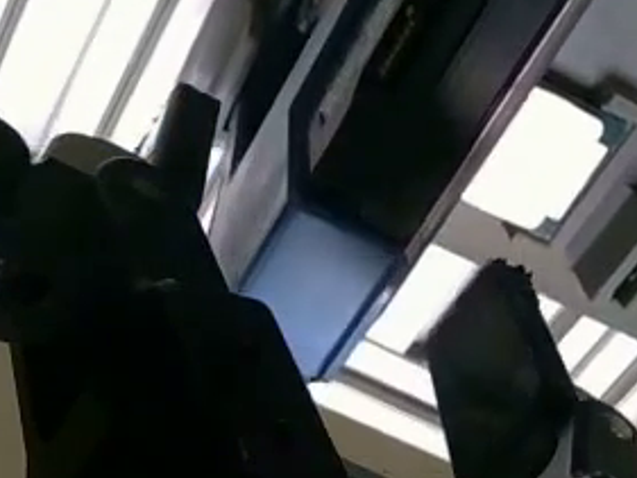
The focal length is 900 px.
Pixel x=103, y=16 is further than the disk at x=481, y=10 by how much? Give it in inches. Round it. 6 in
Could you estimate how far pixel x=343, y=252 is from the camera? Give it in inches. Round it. 5 in
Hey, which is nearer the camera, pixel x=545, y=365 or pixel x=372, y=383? pixel x=545, y=365
